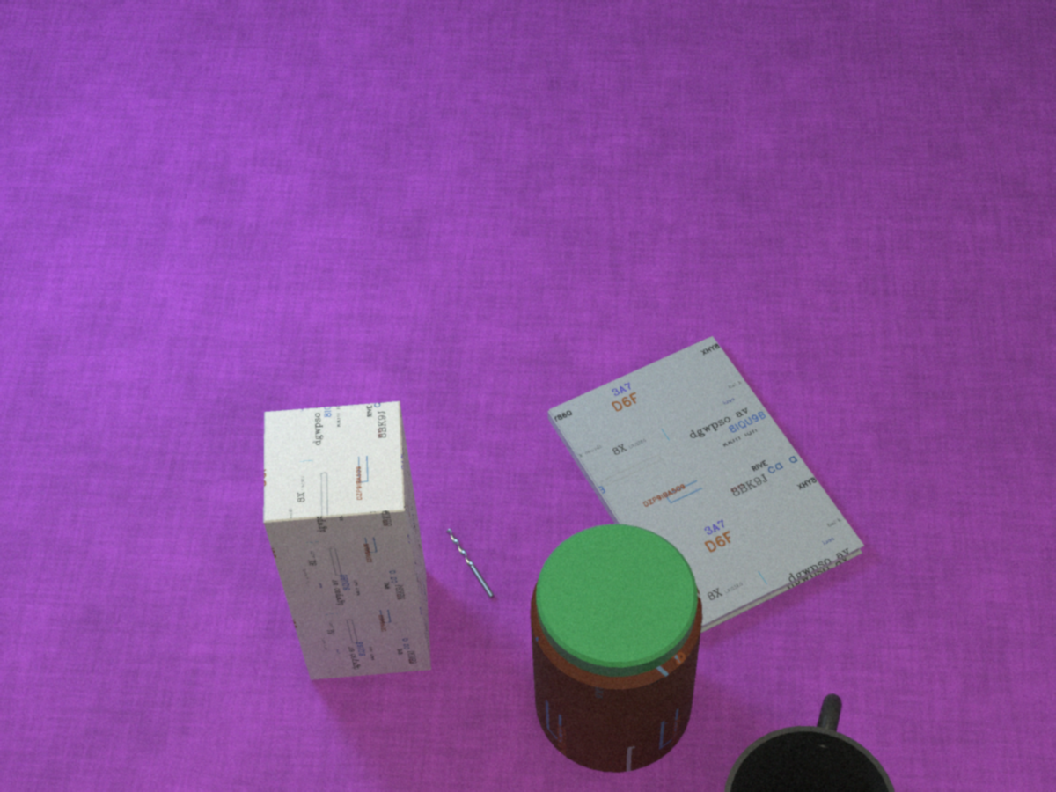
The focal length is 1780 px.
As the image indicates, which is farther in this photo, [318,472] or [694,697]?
[694,697]

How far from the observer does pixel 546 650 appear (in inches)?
35.89

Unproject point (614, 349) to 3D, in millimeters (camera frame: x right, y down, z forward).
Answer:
(57, -30, 1160)

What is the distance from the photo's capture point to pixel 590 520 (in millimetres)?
1089

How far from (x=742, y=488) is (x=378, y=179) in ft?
1.159

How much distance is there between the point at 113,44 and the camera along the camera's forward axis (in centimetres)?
133.0

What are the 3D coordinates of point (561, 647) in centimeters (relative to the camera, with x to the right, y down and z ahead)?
(1.7, 12.6, 89.5)

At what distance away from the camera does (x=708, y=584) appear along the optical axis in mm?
1051

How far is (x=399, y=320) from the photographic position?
3.865 feet

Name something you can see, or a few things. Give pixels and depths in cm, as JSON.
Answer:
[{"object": "jar", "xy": [615, 647], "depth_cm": 89.1}]

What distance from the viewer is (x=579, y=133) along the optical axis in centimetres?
126.7

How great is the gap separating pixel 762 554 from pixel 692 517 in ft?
0.159

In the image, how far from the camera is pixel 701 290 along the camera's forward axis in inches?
46.67

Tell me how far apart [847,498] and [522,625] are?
0.216 meters

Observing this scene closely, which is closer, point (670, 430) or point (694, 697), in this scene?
point (694, 697)

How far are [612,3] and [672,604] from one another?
1.946 ft

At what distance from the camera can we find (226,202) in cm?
123.9

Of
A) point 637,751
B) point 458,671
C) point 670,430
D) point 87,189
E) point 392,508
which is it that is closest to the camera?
point 392,508
